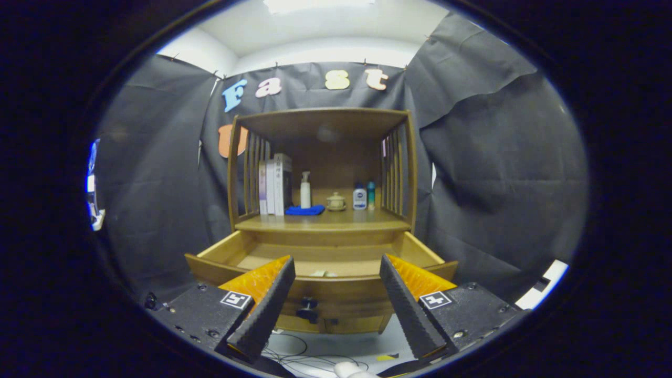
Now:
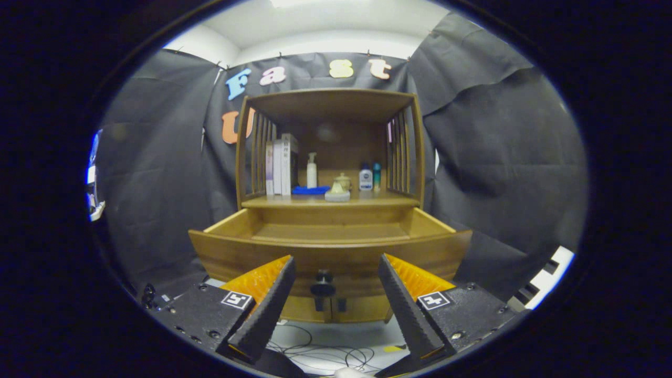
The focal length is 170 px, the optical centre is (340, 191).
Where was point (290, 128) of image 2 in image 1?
[283, 147]
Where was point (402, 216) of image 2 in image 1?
[394, 237]
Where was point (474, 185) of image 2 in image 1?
[471, 200]
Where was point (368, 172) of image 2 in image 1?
[362, 191]
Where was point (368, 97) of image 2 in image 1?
[361, 115]
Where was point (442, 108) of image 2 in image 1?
[439, 120]
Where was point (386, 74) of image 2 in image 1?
[383, 85]
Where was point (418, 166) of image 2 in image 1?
[410, 186]
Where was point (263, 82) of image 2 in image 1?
[259, 94]
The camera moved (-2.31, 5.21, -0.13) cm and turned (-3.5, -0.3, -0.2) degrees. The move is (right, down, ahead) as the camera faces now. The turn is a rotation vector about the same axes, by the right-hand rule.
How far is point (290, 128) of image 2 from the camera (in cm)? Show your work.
Same point in image 1: (283, 147)
Lens distortion: too large to triangulate
Estimated depth: about 76.3 cm
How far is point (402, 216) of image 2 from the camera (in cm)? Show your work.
Same point in image 1: (394, 237)
Lens distortion: too large to triangulate
Estimated depth: about 54.1 cm
